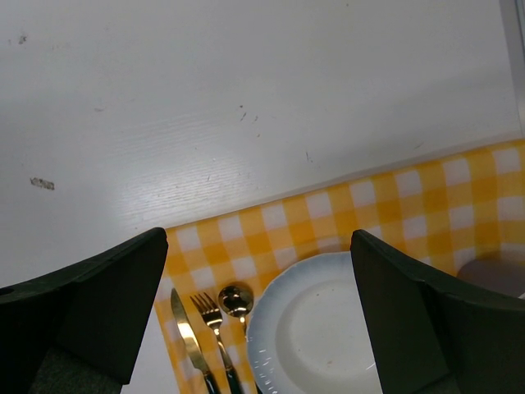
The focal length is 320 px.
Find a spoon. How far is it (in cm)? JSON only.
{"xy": [235, 297], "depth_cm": 36.8}
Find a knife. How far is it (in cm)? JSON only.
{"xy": [194, 350], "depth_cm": 38.9}
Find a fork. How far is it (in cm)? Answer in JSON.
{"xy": [207, 307], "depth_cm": 38.1}
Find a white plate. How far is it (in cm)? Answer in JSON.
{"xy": [308, 341], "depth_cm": 37.4}
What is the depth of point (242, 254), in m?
0.368
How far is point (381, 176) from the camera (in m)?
0.347
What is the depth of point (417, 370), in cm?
8.2
